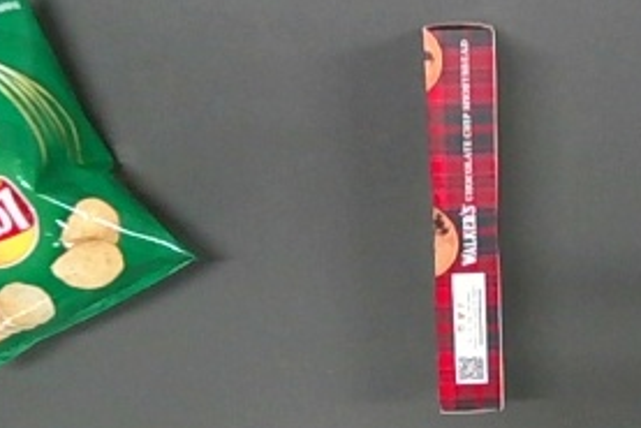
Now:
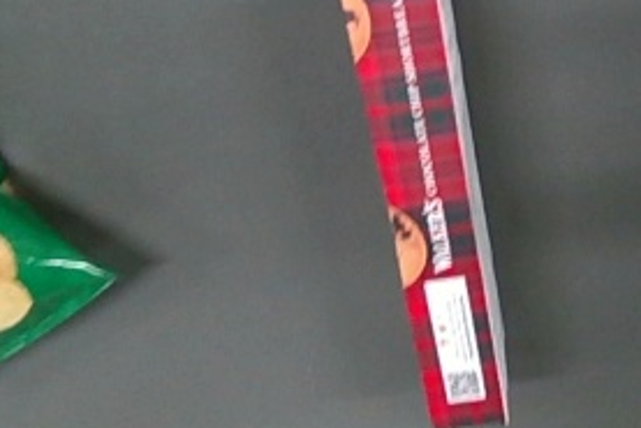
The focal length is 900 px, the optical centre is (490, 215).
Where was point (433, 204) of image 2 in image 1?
[469, 209]
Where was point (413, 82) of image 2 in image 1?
[467, 110]
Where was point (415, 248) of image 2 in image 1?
[449, 243]
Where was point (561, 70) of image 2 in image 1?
[570, 135]
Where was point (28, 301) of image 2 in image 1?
[120, 266]
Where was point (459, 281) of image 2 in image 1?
[480, 276]
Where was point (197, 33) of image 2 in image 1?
[292, 74]
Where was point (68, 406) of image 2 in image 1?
[114, 384]
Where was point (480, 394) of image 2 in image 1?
[483, 379]
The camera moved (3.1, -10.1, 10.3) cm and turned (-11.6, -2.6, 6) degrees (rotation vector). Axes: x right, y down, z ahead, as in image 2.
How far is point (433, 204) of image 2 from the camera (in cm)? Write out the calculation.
Same point in image 1: (469, 209)
Lens distortion: small
Without the rotation = (469, 209) rotated by (11.6, 2.6, -6) degrees = (500, 24)
Shift in y = 24 - 204 = -180 px
Pixels from centre = 24 - 215 = -191 px
Depth = (focal length * move down - pixels from centre * move ahead) / shift = (900 * (-10.1) - (-191) * 10.3) / (-180) = (-9090 - (-1967.3)) / (-180) = -7122.7 / (-180) = 39.6 cm
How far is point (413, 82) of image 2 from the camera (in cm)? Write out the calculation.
Same point in image 1: (467, 110)
Lens distortion: small
Without the rotation = (467, 110) rotated by (11.6, 2.6, -6) degrees = (487, -80)
Shift in y = -80 - 82 = -162 px
Pixels from centre = -80 - 215 = -295 px
Depth = (focal length * move down - pixels from centre * move ahead) / shift = (900 * (-10.1) - (-295) * 10.3) / (-162) = (-9090 - (-3038.5)) / (-162) = -6051.5 / (-162) = 37.4 cm
